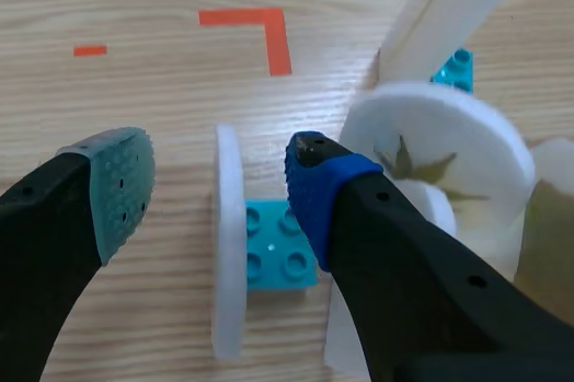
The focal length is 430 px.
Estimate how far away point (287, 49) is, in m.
0.216
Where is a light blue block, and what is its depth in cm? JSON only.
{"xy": [456, 71], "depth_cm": 18.4}
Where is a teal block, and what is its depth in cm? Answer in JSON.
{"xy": [278, 252], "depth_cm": 15.8}
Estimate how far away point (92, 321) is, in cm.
16.3
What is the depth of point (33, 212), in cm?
6.7
